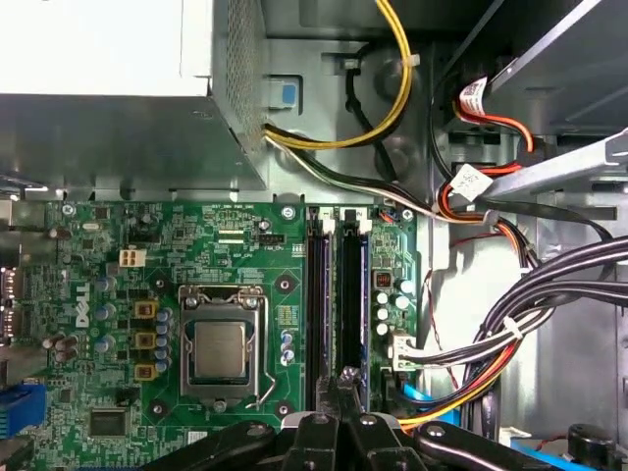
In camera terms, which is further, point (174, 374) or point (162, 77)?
point (174, 374)

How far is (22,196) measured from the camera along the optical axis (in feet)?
0.756

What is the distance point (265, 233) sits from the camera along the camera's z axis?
9.28 inches

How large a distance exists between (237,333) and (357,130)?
0.146 meters

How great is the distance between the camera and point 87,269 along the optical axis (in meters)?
0.232

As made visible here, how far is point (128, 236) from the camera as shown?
233mm

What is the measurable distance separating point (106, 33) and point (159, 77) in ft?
0.056

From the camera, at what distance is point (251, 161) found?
172 millimetres

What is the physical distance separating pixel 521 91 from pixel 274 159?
5.55 inches

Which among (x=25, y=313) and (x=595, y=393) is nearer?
(x=25, y=313)

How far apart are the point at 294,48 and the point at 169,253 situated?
0.153 metres

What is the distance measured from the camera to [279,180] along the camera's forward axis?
0.248 metres

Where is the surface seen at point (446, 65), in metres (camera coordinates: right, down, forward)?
(0.086, -0.112, 0.246)

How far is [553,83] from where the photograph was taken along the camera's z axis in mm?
171

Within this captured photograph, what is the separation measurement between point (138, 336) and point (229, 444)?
0.157m

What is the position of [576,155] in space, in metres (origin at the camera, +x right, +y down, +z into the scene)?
(0.079, -0.026, 0.116)

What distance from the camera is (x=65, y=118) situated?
4.41 inches

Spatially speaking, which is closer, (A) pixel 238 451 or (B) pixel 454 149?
(A) pixel 238 451

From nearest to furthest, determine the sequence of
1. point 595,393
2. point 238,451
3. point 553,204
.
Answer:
point 238,451 < point 553,204 < point 595,393

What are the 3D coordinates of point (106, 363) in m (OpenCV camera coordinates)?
(-0.124, 0.074, 0.231)

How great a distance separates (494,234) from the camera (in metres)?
0.249

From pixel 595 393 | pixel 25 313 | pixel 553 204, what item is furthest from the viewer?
pixel 595 393

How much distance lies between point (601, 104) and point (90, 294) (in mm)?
300
